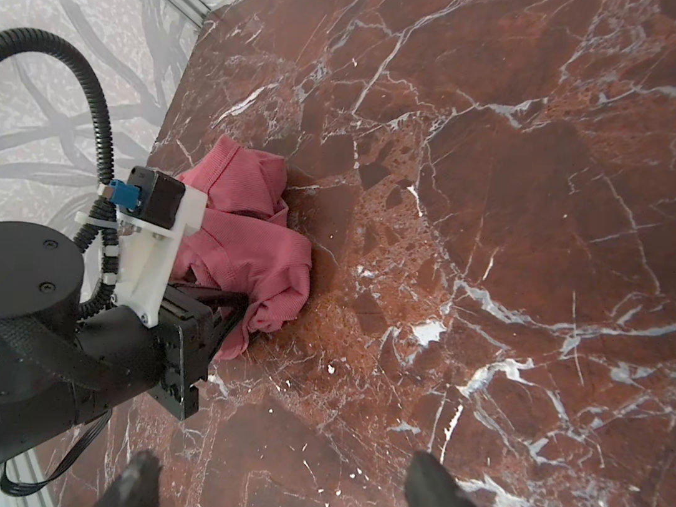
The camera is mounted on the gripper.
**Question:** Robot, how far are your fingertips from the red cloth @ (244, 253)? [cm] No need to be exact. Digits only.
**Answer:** 26

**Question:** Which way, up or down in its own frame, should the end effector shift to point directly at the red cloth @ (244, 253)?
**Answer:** down

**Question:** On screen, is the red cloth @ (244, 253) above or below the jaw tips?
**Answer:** above

